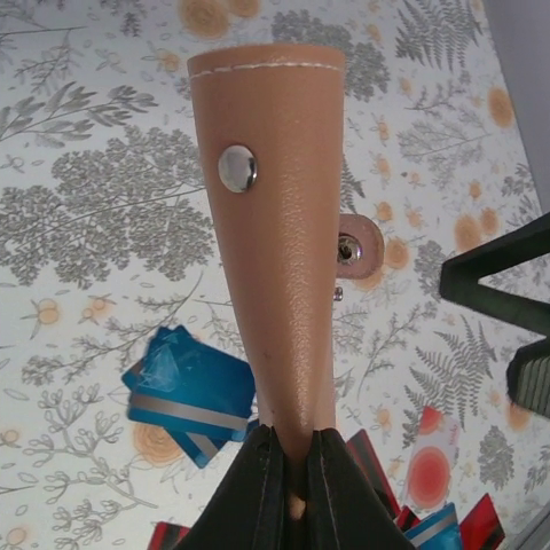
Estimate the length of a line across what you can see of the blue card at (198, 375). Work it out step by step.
Actual size ≈ 5.9 cm
Edges: (184, 431), (207, 345)
Size in the image = √((207 - 184)² + (431 - 345)²) = 89 px
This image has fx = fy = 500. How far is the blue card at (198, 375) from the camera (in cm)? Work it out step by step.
Distance from the camera = focal length · actual size / size in the image = 500 · 5.9 / 89 = 33.1 cm
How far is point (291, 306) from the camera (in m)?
0.074
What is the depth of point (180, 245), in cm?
34.5
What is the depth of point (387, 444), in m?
0.425
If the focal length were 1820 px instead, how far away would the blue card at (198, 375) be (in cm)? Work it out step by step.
Distance from the camera = focal length · actual size / size in the image = 1820 · 5.9 / 89 = 120.7 cm
